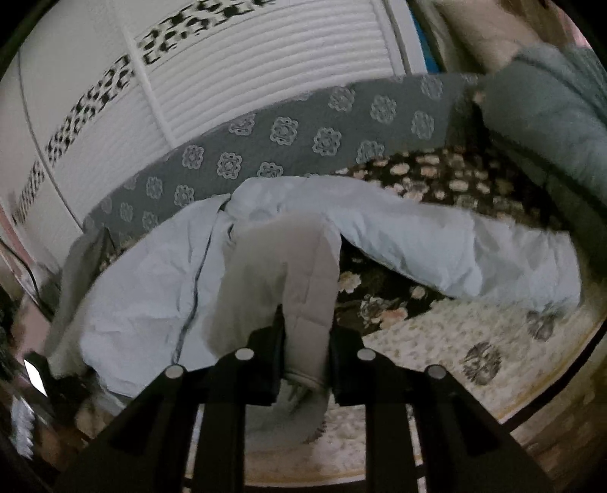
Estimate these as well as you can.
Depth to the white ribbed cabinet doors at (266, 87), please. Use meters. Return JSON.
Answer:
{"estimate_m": 0.681}
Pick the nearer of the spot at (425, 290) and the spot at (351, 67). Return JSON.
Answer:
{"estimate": "spot at (425, 290)"}
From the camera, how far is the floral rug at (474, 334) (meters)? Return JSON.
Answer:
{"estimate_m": 0.199}
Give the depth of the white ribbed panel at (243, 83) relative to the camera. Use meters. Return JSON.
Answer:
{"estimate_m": 0.666}
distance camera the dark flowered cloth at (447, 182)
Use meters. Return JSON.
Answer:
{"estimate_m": 0.416}
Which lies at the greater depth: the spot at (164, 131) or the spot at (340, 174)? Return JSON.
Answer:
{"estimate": "spot at (164, 131)"}
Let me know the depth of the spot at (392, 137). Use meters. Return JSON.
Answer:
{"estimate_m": 0.556}
